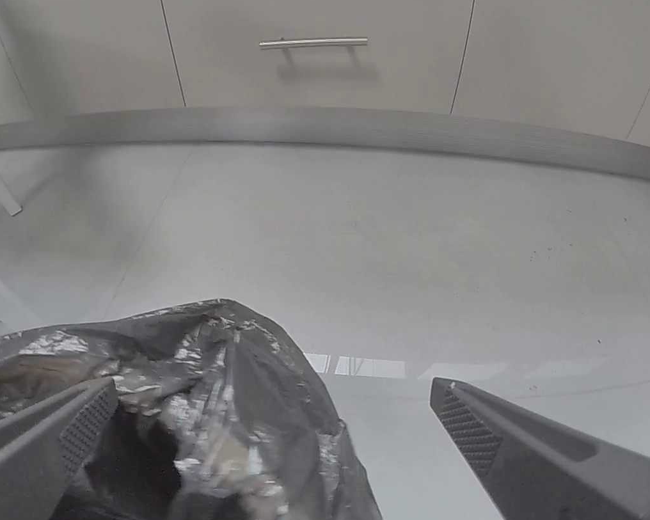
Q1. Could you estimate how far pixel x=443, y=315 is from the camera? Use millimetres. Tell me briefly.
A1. From the viewpoint of this photo, pixel x=443, y=315 is 413 mm away.

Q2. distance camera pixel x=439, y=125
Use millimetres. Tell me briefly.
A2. The depth of pixel x=439, y=125 is 573 mm.

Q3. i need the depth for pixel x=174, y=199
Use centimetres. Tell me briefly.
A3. The estimated depth of pixel x=174, y=199 from the camera is 52.2 cm.

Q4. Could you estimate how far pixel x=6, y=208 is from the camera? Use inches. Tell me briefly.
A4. In this image, the depth of pixel x=6, y=208 is roughly 17.9 in.

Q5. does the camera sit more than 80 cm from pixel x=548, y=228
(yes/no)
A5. No

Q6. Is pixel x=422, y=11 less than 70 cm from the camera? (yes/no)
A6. Yes

